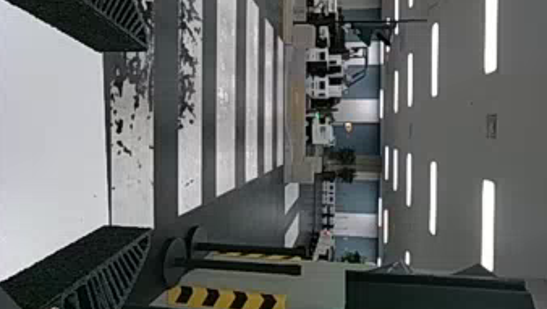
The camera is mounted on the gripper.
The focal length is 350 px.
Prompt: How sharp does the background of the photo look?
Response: The background looks rather soft and low in detail.

Prompt: Quick one: depth of the spot at pixel (x=175, y=102)? A rough figure will do.
Response: Roughly 2.4 metres.

Prompt: In the actual world, the ceiling seen at (x=542, y=107) is how far from the spot at pixel (x=491, y=157)? A rough figure will do.
Response: Roughly 1.1 metres.

Prompt: Is the spot at pixel (x=172, y=13) or is the ceiling seen at (x=542, y=107) the farther one from the camera?
Response: The ceiling seen at (x=542, y=107).

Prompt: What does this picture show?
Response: It is a sideways view of a large indoor space with white stripes on a dark floor, rows of bright ceiling lights, a yellow-and-black striped object, and dark gripper parts at the edge.

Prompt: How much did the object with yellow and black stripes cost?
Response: Can't tell from the photo.

